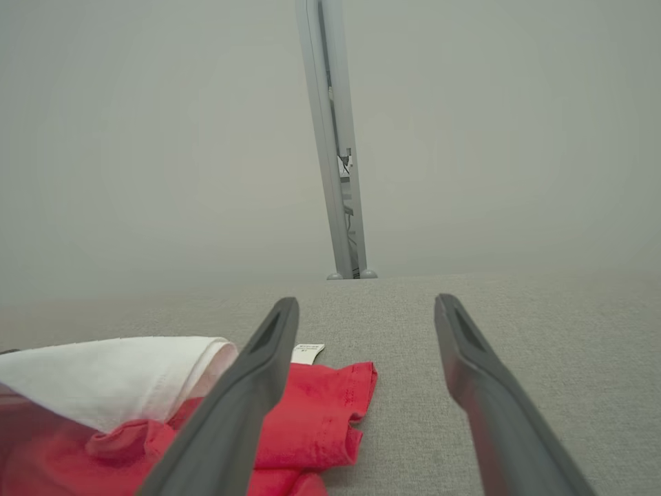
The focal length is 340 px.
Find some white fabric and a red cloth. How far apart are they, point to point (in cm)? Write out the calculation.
White fabric: pixel (112, 381), depth ≈ 19.6 cm
Red cloth: pixel (21, 462), depth ≈ 20.0 cm
Gap in the image plane ≈ 8.6 cm
Depth gap = 20.0 - 19.6 = 0.4 cm
Total distance = √(gap in the image plane² + depth gap²) = √(8.6² + 0.4²) = 8.6 cm
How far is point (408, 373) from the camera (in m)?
0.269
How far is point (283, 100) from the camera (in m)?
0.620
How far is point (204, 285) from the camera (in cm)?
78.2
